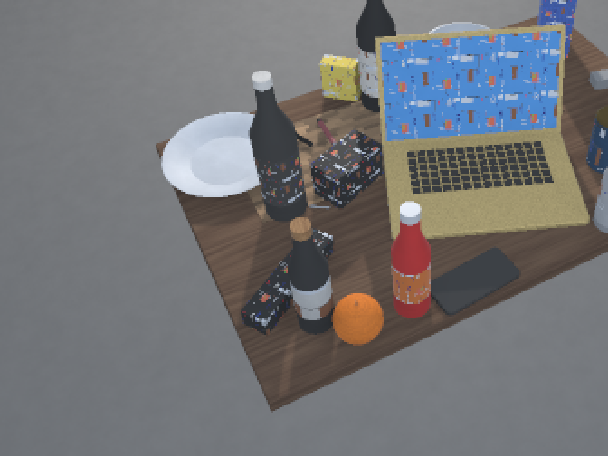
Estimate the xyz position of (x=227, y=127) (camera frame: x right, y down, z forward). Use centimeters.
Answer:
(-14.9, -20.3, 157.9)

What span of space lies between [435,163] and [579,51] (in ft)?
1.625

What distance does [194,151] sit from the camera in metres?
1.553

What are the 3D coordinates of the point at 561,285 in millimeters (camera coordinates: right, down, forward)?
(766, 171, 2239)

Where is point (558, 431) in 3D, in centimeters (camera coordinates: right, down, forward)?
(65.2, 52.2, 195.8)

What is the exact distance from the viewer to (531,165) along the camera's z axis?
141.4 centimetres

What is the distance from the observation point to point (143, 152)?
281.5cm

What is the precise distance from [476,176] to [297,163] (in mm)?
340

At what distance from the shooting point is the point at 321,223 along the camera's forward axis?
1402mm

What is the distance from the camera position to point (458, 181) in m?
1.409

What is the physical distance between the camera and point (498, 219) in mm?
1341

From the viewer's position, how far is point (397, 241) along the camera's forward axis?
114.4 centimetres

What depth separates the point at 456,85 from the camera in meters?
1.424

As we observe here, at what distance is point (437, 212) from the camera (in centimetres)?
136.8
